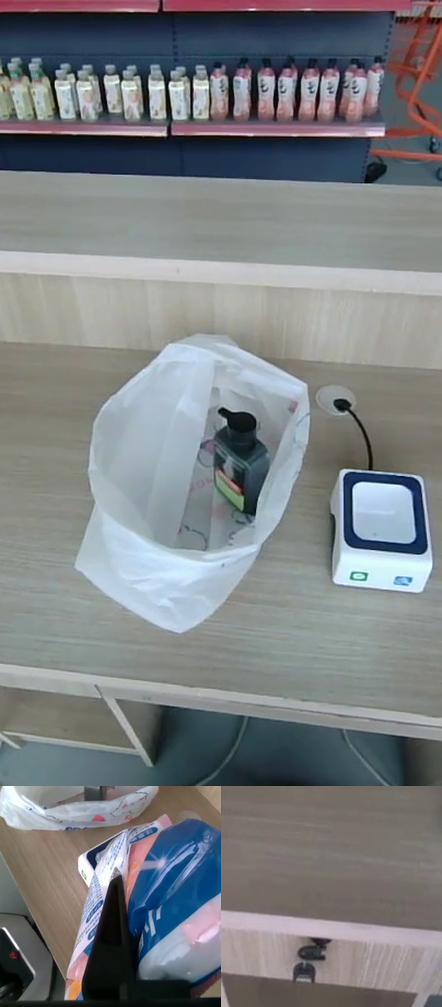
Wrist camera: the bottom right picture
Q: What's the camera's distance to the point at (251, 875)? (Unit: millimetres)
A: 454 millimetres
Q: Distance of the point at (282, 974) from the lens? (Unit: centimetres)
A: 52.3 centimetres
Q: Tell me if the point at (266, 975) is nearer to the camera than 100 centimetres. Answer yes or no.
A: Yes
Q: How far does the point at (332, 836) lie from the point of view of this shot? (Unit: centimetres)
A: 49.7 centimetres
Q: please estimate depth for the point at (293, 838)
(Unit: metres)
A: 0.492 metres
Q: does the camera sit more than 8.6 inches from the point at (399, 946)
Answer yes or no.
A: Yes
